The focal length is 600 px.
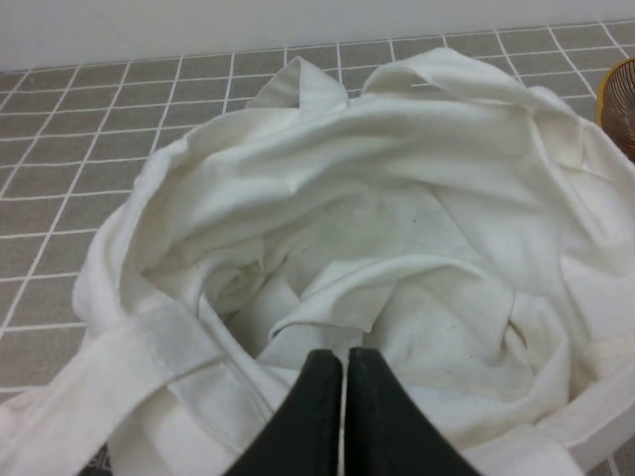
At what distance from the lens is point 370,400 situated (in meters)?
0.092

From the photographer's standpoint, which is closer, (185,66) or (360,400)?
(360,400)

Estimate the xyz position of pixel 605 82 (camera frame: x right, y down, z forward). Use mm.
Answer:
(188, -102, 390)

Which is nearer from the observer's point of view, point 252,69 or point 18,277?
point 18,277

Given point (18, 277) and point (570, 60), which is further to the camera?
point (570, 60)

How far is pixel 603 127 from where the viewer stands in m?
0.367

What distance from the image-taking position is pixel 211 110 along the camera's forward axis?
498 millimetres

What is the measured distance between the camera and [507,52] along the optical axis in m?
0.515

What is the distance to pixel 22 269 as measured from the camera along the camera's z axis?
37.1cm

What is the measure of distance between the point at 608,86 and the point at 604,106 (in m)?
0.022

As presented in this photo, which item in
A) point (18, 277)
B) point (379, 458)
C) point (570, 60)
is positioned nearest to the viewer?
point (379, 458)

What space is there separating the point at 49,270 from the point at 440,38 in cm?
38.7

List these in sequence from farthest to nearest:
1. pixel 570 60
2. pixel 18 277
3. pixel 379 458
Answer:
pixel 570 60
pixel 18 277
pixel 379 458

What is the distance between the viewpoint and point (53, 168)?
17.76 inches

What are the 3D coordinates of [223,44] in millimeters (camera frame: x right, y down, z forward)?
(-87, -181, 565)

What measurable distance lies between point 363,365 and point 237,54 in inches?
20.29

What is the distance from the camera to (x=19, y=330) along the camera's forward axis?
33.3 cm

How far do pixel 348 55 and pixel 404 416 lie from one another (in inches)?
19.22

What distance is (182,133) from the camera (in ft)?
1.557

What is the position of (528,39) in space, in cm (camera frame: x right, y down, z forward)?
(18.8, -17.7, 53.2)

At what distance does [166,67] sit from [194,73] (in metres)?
0.032

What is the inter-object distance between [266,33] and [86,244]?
279mm

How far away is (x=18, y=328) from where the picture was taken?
1.096ft
